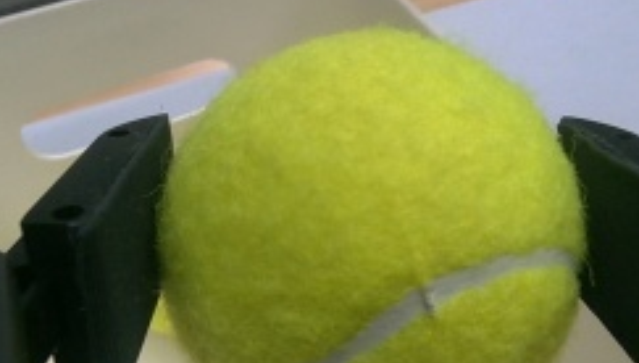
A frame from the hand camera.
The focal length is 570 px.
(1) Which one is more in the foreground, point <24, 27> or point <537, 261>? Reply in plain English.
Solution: Depth-wise, of point <24, 27> and point <537, 261>, the nearer is point <537, 261>.
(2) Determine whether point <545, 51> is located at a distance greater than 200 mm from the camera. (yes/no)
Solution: yes
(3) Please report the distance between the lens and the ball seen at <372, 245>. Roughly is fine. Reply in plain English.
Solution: The z-distance from the camera to the ball seen at <372, 245> is 57 mm.
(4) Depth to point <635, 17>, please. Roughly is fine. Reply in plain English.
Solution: From the lens, point <635, 17> is about 417 mm away.
